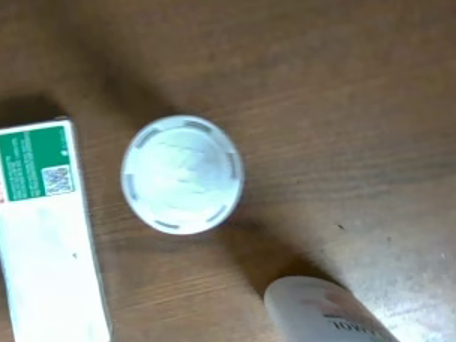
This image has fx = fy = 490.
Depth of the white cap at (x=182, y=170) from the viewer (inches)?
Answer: The white cap at (x=182, y=170) appears at a camera distance of 5.4 in.
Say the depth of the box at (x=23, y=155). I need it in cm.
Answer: The box at (x=23, y=155) is at a depth of 24.2 cm.
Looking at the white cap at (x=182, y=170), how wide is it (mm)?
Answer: The white cap at (x=182, y=170) is roughly 34 mm across.
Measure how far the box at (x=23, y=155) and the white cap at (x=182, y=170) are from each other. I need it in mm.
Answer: The white cap at (x=182, y=170) lies at a distance from the box at (x=23, y=155) of about 133 mm.
